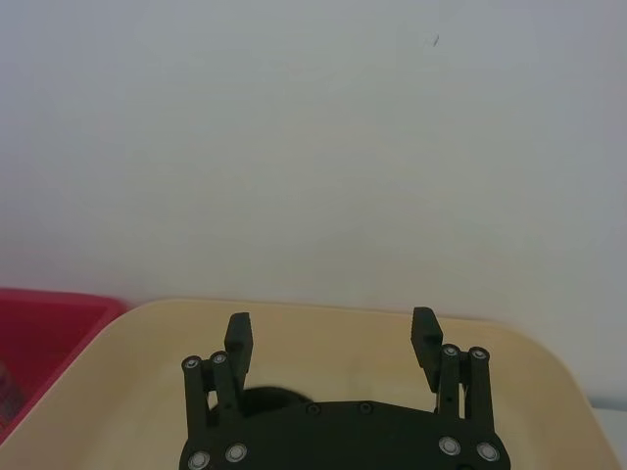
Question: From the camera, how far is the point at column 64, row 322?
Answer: 0.342 m.

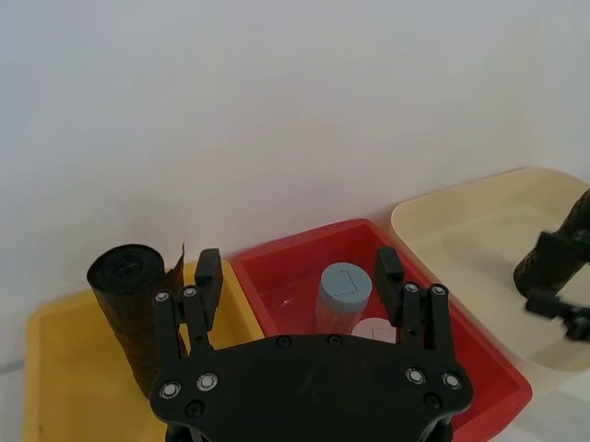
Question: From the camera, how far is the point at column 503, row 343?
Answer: 0.313 m.

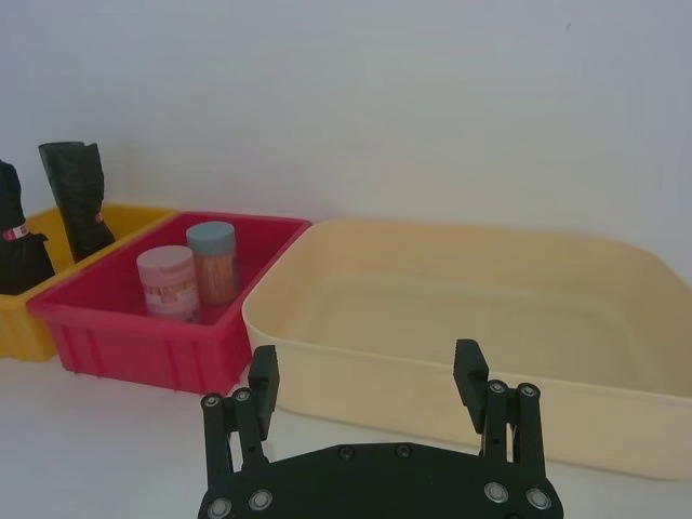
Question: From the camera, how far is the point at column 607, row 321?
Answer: 0.407 m.

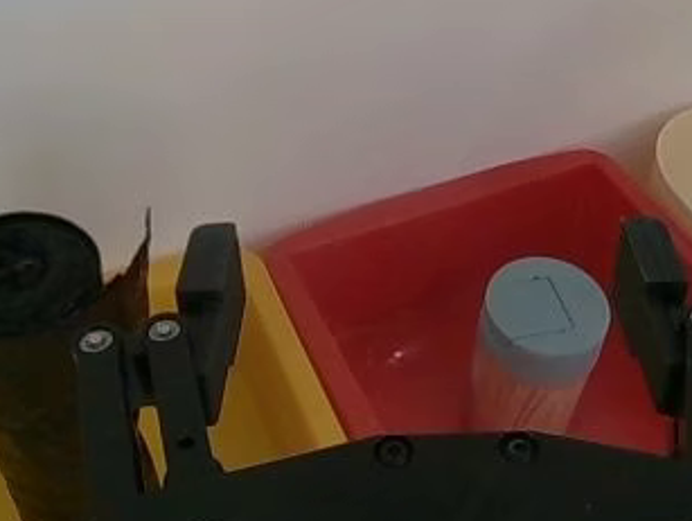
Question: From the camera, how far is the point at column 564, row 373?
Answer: 0.310 m.

